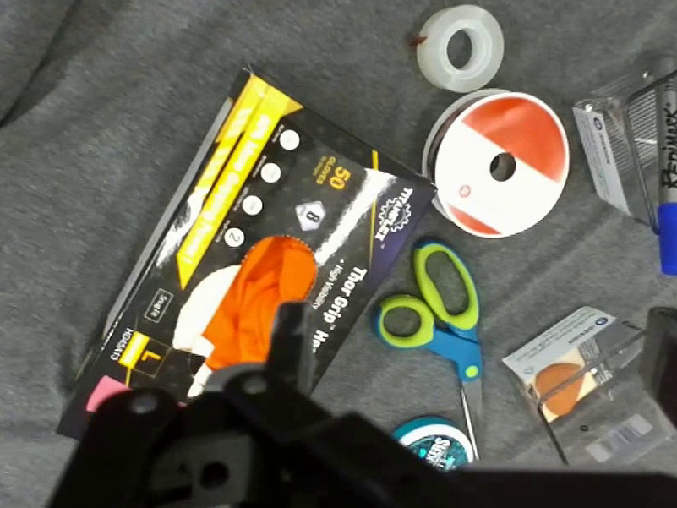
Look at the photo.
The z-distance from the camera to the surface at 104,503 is 9 cm.
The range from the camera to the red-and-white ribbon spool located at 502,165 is 44 cm.
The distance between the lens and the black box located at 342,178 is 37 cm.
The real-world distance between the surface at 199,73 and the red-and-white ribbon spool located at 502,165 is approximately 22 cm.
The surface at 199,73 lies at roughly 39 cm from the camera.
